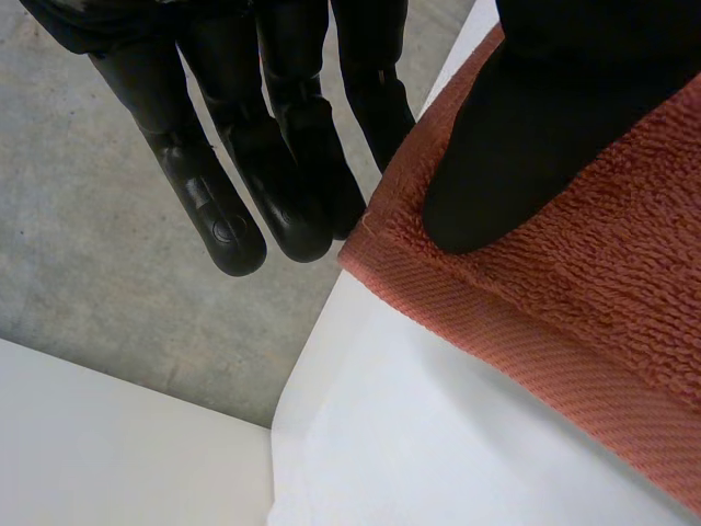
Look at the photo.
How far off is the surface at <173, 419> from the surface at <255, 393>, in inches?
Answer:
4.3 in
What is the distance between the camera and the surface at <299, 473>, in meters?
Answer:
0.378 m
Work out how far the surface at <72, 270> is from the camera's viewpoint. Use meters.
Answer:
0.490 m
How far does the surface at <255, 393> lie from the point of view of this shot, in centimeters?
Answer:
56.5 cm
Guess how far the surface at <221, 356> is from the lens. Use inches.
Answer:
21.5 in
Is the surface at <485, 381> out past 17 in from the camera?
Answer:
Nope
